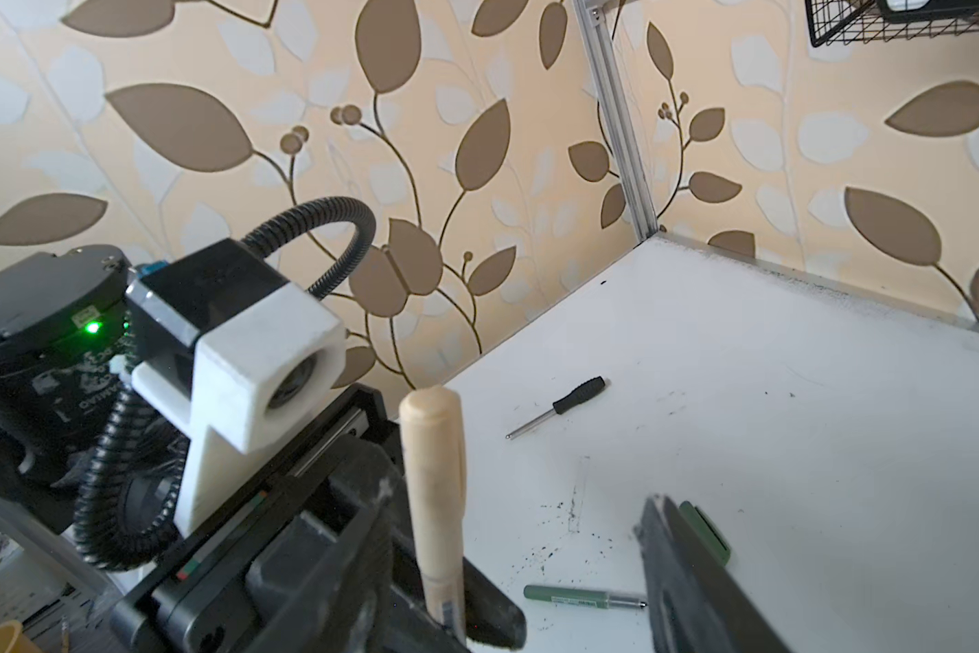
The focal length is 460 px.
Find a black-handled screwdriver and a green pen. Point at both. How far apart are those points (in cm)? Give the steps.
Black-handled screwdriver: pixel (590, 388), depth ~ 60.4 cm
Green pen: pixel (603, 600), depth ~ 40.0 cm
Gap in the image plane ~ 12.1 cm
Depth gap = 60.4 - 40.0 = 20.4 cm
Total distance = sqrt(gap in the image plane**2 + depth gap**2) = sqrt(12.1**2 + 20.4**2) = 23.7 cm
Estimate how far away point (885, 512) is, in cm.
38.1
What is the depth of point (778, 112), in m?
0.593
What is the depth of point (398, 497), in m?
0.162
